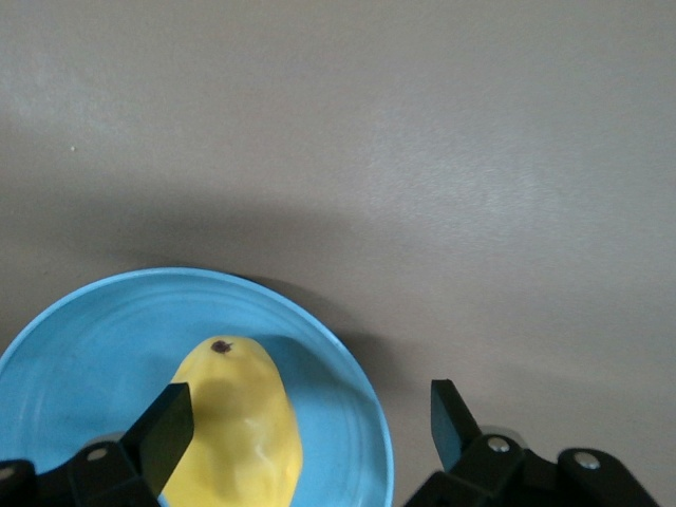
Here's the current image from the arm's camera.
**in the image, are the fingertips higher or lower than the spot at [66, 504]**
In the image, the fingertips appear higher than the spot at [66, 504].

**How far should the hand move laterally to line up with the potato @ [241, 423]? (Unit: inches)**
Centering the tool tip on the potato @ [241, 423] calls for a sideways translation of 1.0 in left.

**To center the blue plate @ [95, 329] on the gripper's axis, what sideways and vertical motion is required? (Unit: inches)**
To line the gripper up with the blue plate @ [95, 329] in its own frame, it should move 4.2 in left and 0.8 in up.

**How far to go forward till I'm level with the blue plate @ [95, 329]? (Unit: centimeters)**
Only counting the approach direction, the blue plate @ [95, 329] is forward of the fingertip plane by 3.5 cm.

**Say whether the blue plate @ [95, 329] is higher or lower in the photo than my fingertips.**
The blue plate @ [95, 329] is higher in the photo.

